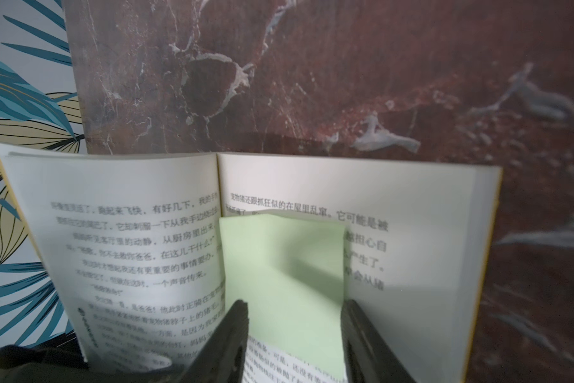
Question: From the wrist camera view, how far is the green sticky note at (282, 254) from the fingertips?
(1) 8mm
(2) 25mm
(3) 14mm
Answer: 2

